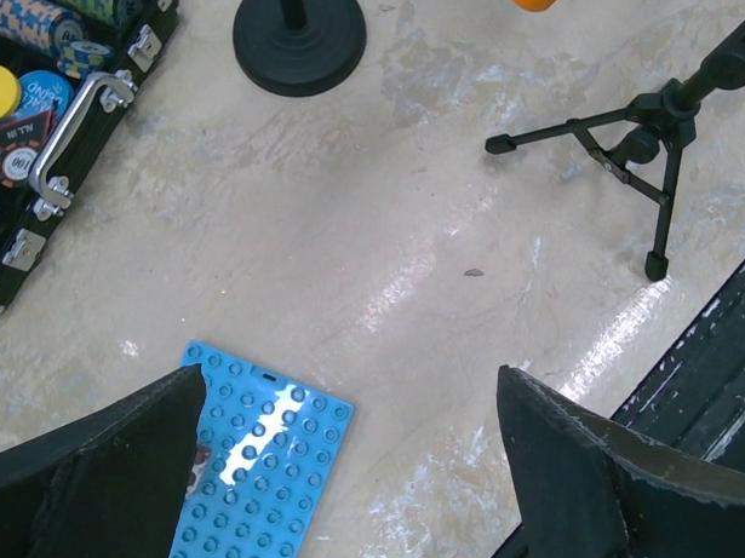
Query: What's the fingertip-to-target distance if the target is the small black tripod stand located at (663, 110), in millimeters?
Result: That's about 267 mm.
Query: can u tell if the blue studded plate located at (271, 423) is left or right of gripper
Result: Left, judging by the image.
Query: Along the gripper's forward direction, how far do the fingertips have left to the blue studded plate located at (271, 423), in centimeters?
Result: Roughly 9.2 cm ahead of the tips.
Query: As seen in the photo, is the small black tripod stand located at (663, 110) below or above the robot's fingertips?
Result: The small black tripod stand located at (663, 110) appears above the robot's fingertips in the photo.
